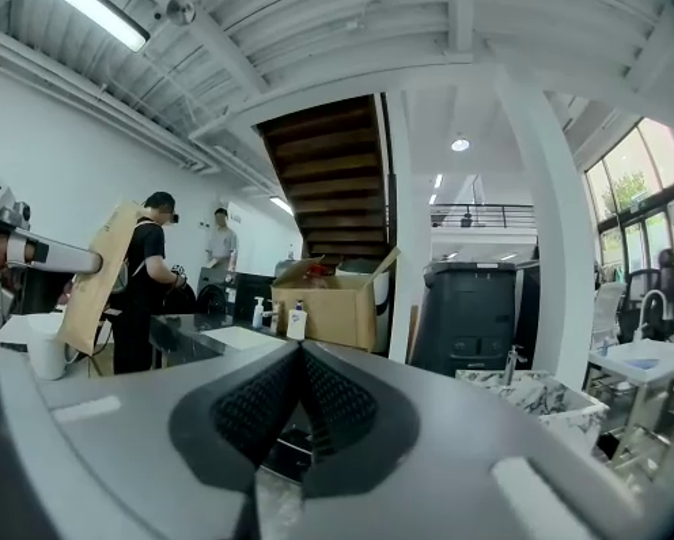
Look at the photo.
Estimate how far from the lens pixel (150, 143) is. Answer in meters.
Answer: about 1.585 m
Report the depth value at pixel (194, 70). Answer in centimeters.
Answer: about 105.8 cm
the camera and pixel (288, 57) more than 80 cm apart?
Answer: yes
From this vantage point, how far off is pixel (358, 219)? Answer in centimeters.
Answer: about 266.8 cm
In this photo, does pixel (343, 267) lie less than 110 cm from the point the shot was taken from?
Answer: no
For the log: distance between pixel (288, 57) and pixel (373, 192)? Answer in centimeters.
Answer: about 165.9 cm
